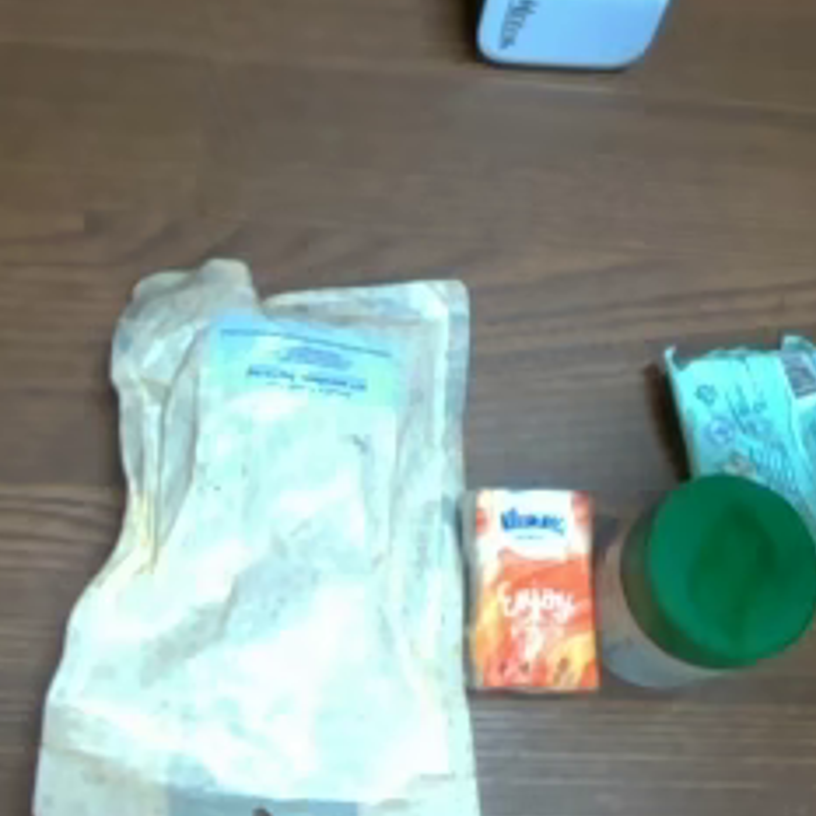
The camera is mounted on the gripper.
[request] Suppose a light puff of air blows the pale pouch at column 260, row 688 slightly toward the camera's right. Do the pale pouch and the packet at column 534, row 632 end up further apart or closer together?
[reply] closer together
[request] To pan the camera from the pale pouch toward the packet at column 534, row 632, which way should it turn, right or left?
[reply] right
